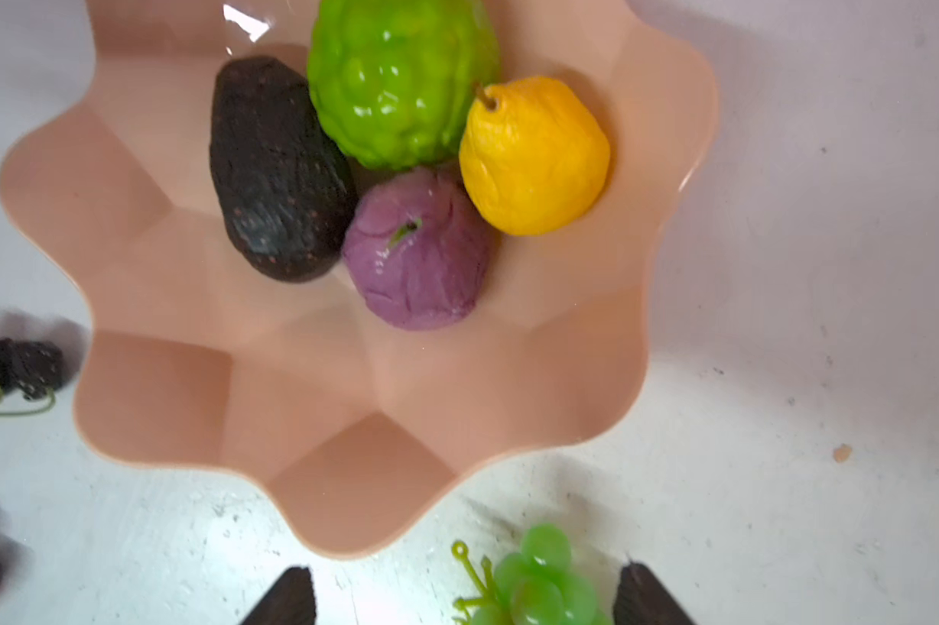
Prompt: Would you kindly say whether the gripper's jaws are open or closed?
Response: The gripper's jaws are open, with a gap between them.

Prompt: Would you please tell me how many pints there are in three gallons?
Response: There are 24 pints in three gallons.

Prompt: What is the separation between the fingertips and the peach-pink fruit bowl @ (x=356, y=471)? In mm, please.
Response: 98 millimeters.

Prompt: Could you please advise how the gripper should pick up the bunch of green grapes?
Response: Close the jaws gently around the middle of the bunch and lift slowly, so the grapes aren't squashed or pulled off.

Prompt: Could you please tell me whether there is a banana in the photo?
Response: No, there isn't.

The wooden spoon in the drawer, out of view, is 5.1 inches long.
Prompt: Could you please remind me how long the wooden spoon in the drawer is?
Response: The wooden spoon is 5.1 inches long.

